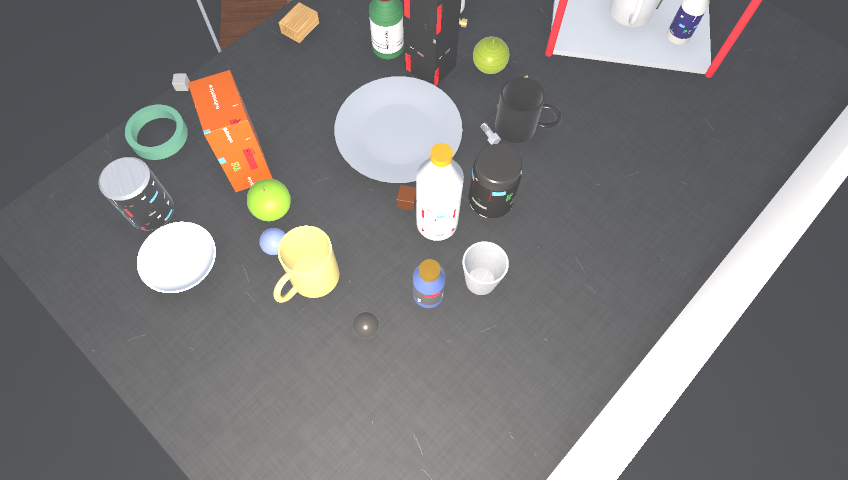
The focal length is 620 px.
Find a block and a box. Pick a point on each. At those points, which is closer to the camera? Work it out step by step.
Block: pixel (299, 22), depth: about 114.6 cm
Box: pixel (229, 129), depth: about 88.9 cm
Comparison: 88.9 < 114.6
Answer: box
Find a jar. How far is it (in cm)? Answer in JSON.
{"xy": [495, 180], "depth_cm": 91.2}
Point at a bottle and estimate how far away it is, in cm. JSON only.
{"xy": [428, 284], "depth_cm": 87.7}
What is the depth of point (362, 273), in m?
0.973
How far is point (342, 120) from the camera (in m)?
1.071
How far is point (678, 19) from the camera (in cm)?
111.7
